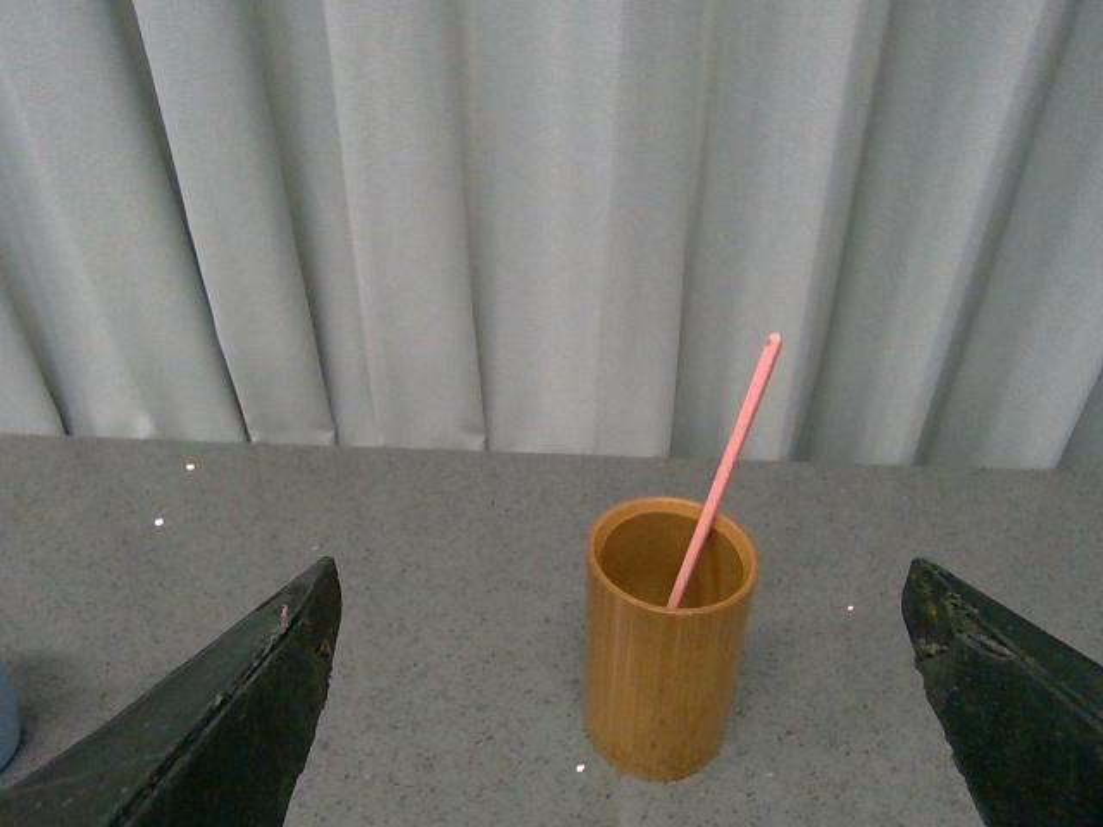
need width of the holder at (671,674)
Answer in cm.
7.3 cm
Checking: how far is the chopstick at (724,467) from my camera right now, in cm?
34.5 cm
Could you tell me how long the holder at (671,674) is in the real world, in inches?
5.8 in
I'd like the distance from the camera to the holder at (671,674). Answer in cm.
31.6 cm
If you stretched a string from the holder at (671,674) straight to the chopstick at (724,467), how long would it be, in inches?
4.1 in
